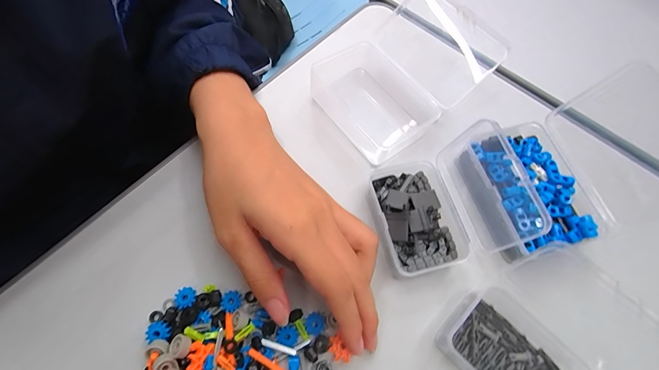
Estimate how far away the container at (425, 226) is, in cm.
22.7
